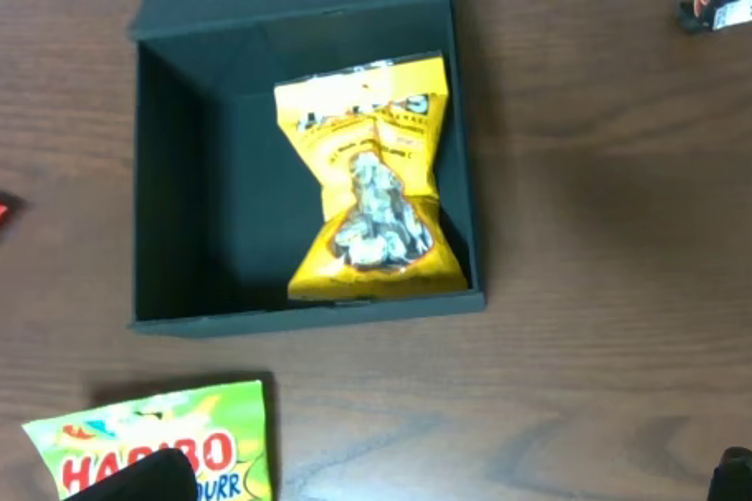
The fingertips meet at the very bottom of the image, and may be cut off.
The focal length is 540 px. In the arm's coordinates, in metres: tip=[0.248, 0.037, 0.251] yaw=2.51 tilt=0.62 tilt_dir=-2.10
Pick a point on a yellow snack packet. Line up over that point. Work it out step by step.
Yellow snack packet: at (359, 114)
Going straight down, the gripper lands at: (478, 423)
Gap right in the picture ≈ -0.073 m
Gap up in the picture ≈ 0.194 m
Picture right, in the arm's axes = (cos(yaw), sin(yaw)) = (cos(2.51), sin(2.51)) = (-0.807, 0.590)
Picture up, in the arm's axes = (-sin(yaw), cos(yaw)) = (-0.590, -0.807)
Move = gap right × picture right + gap up × picture up = -0.073 × (-0.807, 0.590) + 0.194 × (-0.590, -0.807) = (-0.056, -0.200) m
Target = tip + move = (0.248, 0.037) + (-0.056, -0.200) = (0.192, -0.163) m
Length of the move = √((-0.056)² + (-0.200)²) = 0.208 m
Lined up to begin with (within 0.02 m)? 0.208 ≥ 0.02, so no
